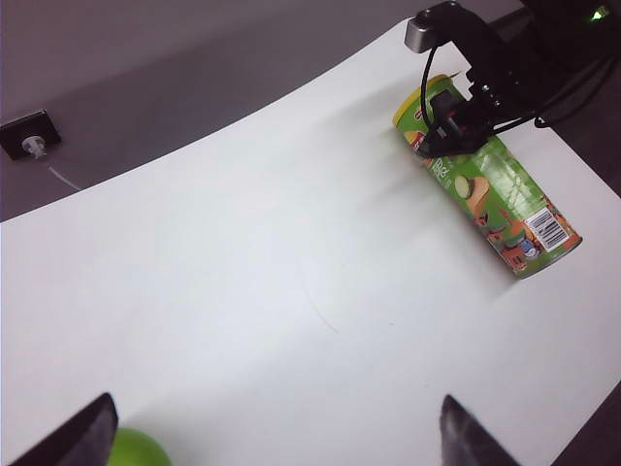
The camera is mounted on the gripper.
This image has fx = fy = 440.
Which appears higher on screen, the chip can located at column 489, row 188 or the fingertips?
the chip can located at column 489, row 188

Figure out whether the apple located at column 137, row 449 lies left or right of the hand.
left

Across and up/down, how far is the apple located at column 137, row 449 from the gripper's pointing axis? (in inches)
left: 4.2 in, then down: 6.9 in

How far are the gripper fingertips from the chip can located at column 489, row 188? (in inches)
about 14.5 in

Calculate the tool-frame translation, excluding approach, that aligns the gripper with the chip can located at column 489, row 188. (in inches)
right: 6.5 in, then down: 3.3 in

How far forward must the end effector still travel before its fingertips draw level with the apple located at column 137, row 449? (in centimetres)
about 11.3 cm

